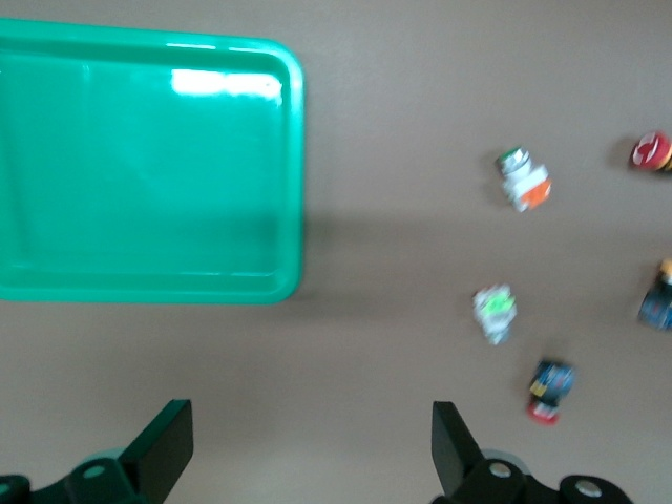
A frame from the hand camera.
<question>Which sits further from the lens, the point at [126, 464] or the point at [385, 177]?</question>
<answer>point at [385, 177]</answer>
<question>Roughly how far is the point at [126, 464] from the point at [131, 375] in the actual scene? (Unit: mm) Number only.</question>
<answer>424</answer>
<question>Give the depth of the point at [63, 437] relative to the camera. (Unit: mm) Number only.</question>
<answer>496</answer>
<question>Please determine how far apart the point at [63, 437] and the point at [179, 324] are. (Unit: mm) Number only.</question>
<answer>212</answer>
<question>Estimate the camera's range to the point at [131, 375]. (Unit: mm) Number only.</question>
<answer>482</answer>
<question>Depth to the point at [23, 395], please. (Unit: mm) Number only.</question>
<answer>477</answer>
